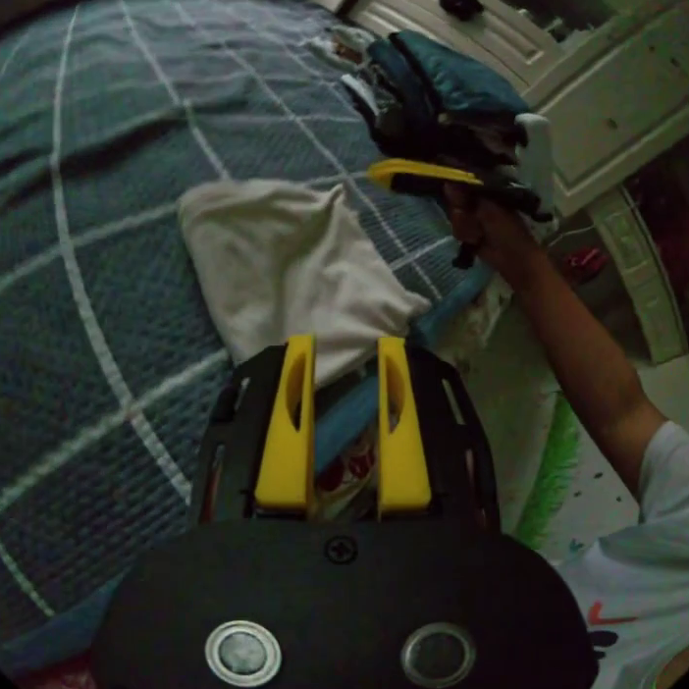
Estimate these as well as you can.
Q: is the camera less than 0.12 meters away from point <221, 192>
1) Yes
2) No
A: 2) No
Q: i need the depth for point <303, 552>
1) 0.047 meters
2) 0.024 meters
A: 1) 0.047 meters
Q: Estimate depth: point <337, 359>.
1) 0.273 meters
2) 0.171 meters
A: 1) 0.273 meters
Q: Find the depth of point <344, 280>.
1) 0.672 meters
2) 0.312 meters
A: 2) 0.312 meters
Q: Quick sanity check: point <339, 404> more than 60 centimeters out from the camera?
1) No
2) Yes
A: 1) No
